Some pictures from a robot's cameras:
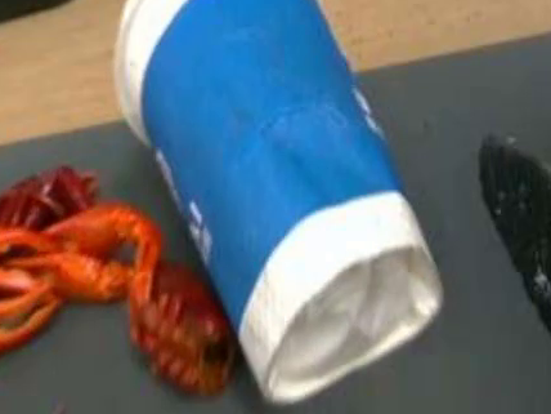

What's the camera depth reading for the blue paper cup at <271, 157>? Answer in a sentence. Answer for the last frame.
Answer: I'd estimate 195 millimeters.
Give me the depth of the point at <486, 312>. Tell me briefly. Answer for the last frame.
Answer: Roughly 226 millimeters from the viewpoint.
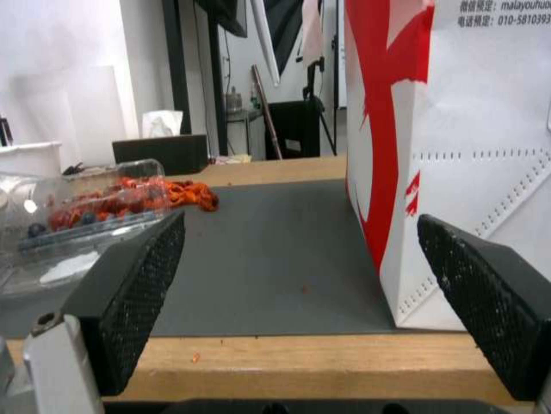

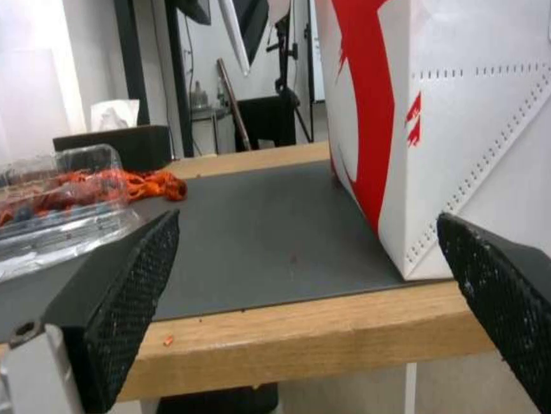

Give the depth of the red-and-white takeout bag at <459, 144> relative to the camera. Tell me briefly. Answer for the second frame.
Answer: Somewhere near 179 millimeters.
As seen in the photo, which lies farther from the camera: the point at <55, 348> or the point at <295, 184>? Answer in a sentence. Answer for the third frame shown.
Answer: The point at <295, 184> is deeper.
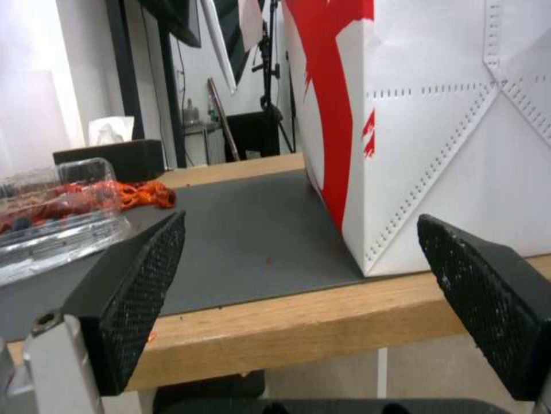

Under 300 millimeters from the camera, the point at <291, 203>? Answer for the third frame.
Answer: Nope.
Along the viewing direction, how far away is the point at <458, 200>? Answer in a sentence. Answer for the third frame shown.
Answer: The camera is 195 millimeters from the point at <458, 200>.
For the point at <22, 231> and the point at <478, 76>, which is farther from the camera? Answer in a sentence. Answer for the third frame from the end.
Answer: The point at <22, 231> sits farther back.
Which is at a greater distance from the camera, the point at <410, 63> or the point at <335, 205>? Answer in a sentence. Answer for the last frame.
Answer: The point at <335, 205> is farther.
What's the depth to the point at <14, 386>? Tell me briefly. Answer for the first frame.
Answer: 231 millimeters or so.
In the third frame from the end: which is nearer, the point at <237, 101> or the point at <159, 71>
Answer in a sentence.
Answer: That would be the point at <159, 71>.
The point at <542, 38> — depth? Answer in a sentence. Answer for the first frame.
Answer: The point at <542, 38> sits about 313 millimeters away.
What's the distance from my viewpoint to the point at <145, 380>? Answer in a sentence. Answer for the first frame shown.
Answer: It's roughly 226 millimeters from the lens.
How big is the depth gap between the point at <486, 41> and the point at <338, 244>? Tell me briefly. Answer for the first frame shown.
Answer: Estimated 139 millimeters.
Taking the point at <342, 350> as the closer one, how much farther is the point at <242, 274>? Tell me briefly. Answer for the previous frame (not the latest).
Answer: Approximately 68 millimeters.
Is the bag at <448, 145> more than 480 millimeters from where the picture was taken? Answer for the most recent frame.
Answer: Nope.
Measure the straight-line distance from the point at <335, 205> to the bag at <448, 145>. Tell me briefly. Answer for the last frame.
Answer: Roughly 93 millimeters.
